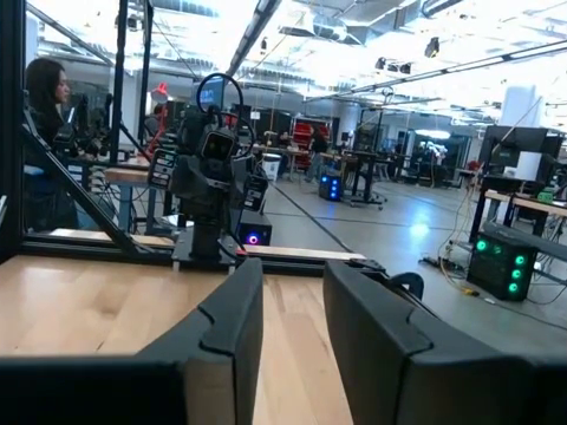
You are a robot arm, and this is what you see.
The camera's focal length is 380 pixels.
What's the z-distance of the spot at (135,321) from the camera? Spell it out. fifty-one centimetres
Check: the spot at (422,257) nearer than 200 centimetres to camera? no
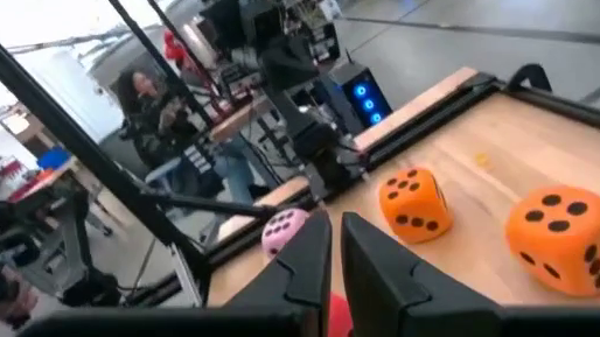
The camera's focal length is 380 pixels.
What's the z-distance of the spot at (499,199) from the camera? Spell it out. fifty-three centimetres
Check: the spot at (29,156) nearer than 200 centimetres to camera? no
